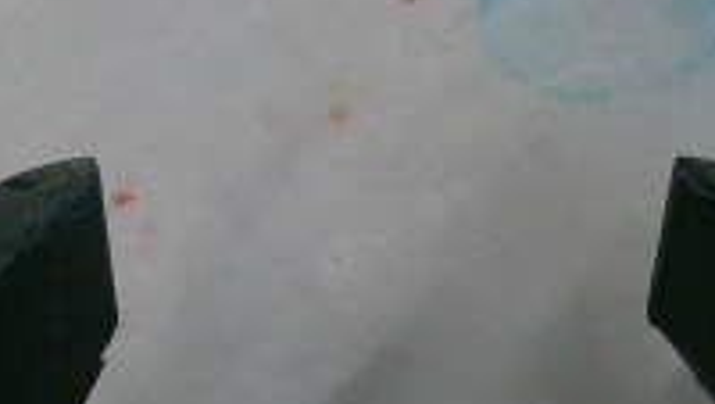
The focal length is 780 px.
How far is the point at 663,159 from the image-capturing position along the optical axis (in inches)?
4.97

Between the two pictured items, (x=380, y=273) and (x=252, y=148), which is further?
(x=252, y=148)

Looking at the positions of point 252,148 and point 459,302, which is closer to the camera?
point 459,302

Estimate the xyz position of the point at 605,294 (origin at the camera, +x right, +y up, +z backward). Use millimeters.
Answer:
(38, -14, -118)

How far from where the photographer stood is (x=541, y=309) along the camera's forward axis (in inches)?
4.70

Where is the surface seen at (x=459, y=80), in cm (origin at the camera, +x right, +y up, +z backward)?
(1.9, 2.2, -14.5)

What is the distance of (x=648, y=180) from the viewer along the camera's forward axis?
125mm

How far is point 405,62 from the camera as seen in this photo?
0.150m

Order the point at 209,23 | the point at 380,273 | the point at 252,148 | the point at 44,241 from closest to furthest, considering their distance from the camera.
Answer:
the point at 44,241 → the point at 380,273 → the point at 252,148 → the point at 209,23

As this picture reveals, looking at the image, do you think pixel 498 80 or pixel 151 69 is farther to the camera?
pixel 151 69

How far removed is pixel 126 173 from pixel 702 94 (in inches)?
4.21

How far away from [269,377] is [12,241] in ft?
0.183

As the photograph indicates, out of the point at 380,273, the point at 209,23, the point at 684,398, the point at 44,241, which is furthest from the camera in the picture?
the point at 209,23

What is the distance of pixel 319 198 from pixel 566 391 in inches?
2.15

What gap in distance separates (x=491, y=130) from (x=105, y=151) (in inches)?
3.10

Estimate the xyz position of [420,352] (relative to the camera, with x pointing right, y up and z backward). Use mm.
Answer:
(10, -24, -121)

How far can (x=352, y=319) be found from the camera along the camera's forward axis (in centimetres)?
12.7

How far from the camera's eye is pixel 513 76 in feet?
0.465

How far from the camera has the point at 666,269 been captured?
101 millimetres

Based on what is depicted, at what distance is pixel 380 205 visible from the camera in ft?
0.447

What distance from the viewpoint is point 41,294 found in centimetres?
8.4

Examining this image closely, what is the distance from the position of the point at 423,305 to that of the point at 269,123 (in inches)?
1.98

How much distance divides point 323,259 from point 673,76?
0.067 meters
